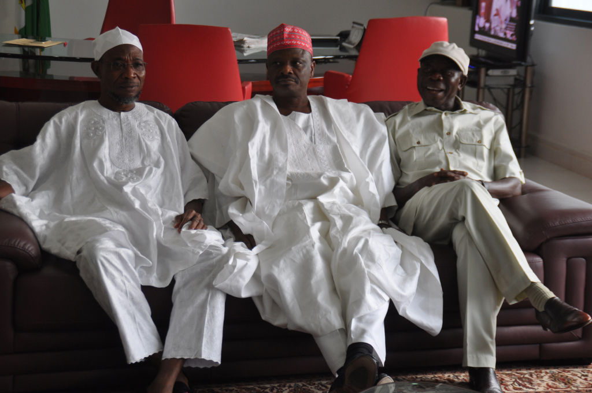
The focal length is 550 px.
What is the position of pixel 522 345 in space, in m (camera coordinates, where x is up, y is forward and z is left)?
(-0.55, 2.05, -0.84)

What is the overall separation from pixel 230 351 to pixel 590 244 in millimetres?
1335

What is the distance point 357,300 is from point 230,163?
2.59 feet

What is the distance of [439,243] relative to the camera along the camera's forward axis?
2156mm

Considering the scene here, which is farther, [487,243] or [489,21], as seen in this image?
[489,21]

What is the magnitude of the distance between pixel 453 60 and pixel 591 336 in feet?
4.09

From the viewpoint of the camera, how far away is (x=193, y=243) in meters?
1.94

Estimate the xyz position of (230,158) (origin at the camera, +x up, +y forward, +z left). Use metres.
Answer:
(0.15, 2.25, 0.27)

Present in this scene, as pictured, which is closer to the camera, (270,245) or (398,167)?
(270,245)

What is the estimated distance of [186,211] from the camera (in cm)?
214

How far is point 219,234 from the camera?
81.9 inches

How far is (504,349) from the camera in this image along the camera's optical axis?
204 centimetres

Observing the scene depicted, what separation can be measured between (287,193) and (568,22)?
369 centimetres

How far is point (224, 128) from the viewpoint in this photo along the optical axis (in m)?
2.34

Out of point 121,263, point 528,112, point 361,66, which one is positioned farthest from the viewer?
point 528,112

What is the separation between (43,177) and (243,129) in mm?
801

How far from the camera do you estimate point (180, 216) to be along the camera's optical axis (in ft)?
6.95

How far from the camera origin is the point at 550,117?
493 cm

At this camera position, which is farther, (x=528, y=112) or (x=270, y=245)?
(x=528, y=112)

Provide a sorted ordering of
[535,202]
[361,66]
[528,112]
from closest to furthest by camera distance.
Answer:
[535,202] → [361,66] → [528,112]

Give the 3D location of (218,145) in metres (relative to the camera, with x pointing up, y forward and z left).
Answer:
(0.21, 2.32, 0.32)

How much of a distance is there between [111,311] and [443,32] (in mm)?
2896

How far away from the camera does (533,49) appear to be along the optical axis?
17.0 ft
